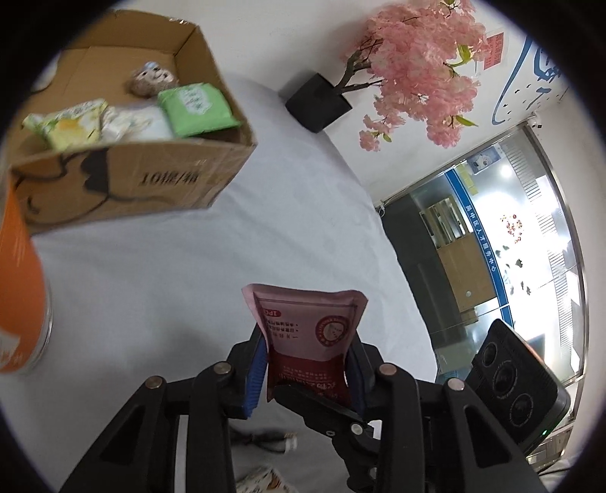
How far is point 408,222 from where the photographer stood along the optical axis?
215.2 centimetres

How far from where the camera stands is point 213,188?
0.588ft

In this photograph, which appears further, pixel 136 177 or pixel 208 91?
pixel 208 91

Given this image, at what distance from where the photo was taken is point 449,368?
2098 mm

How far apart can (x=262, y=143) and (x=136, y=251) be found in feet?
0.83

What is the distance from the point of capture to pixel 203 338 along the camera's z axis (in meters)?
0.15

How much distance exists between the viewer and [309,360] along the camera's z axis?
0.334ft

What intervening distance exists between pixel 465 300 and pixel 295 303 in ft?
8.07

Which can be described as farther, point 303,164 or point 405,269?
point 405,269

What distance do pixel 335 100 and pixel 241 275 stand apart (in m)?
0.44

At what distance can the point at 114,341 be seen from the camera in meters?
0.10

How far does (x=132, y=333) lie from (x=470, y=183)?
2420 mm

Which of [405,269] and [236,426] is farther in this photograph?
[405,269]

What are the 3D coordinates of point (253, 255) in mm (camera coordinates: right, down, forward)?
(-49, -5, 222)

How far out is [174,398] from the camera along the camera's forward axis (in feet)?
0.21

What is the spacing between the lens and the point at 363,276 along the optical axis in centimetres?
35.9

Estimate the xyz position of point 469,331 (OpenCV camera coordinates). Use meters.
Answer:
(1.733, 0.737, 1.914)
